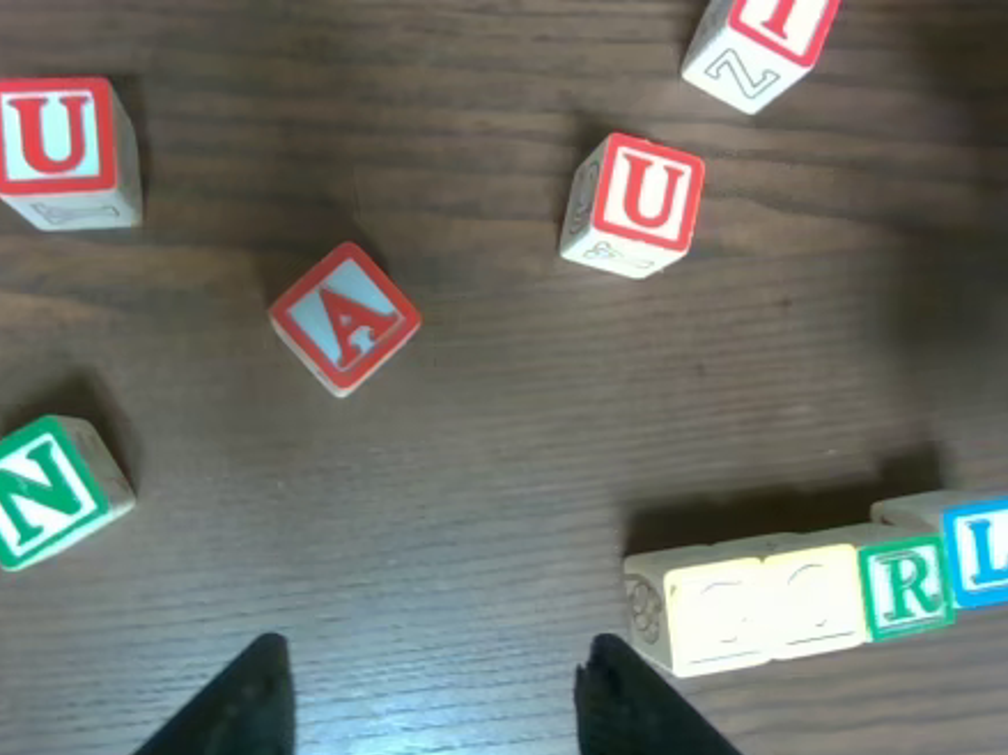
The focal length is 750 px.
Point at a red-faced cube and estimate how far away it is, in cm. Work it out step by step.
Pixel: (345, 320)
Opposite edges: (306, 276), (383, 361)
Size in the image = √((383 - 306)² + (361 - 276)²) = 115 px
True size ≈ 3.0 cm
Distance from the camera = focal length × true size / size in the image = 750 × 3.0 / 115 = 19.6 cm
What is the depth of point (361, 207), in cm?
22.9
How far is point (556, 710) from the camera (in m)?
0.231
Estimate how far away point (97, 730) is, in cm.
21.0
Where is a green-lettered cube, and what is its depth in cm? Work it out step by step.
Pixel: (44, 489)
Opposite edges: (11, 437), (75, 543)
Size in the image = √((75 - 11)² + (543 - 437)²) = 124 px
True size ≈ 3.0 cm
Distance from the camera = focal length × true size / size in the image = 750 × 3.0 / 124 = 18.1 cm
